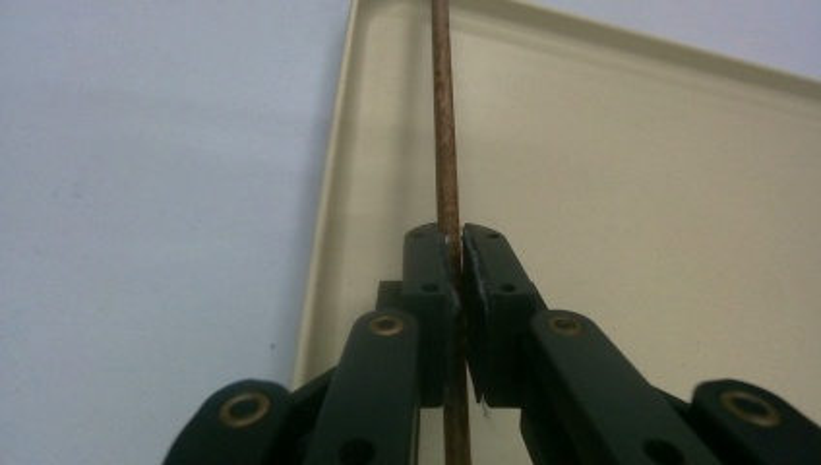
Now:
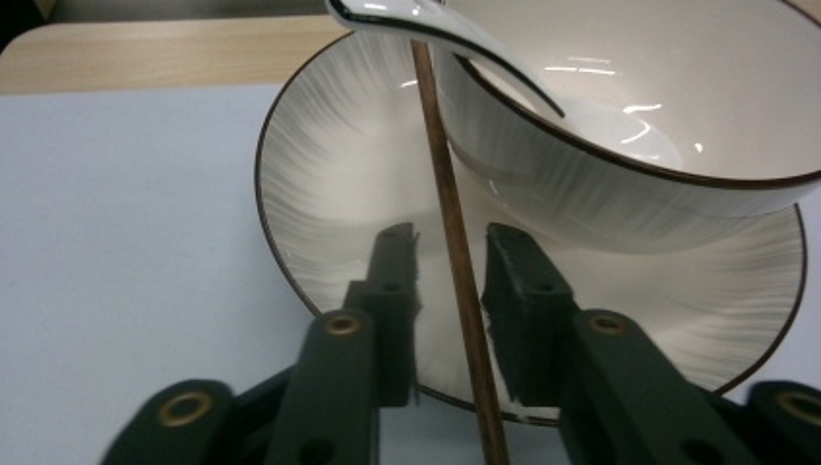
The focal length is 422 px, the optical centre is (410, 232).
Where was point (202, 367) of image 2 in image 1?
out of view
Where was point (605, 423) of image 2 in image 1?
on the gripper
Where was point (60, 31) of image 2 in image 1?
out of view
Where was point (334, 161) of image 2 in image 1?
out of view
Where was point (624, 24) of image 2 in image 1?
out of view
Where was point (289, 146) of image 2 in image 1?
out of view
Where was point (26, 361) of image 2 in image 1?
out of view
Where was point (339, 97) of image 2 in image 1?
out of view
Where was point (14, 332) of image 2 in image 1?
out of view
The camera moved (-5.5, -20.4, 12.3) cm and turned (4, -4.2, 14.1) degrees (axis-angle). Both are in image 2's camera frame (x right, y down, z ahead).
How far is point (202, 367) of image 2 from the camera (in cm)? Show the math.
Same point in image 1: out of view, so can't triangulate
Depth by eye ≈ 12.9 cm
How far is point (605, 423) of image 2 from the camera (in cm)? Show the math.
Same point in image 1: it moves with the camera, so can't triangulate
Depth by eye ≈ 5.7 cm
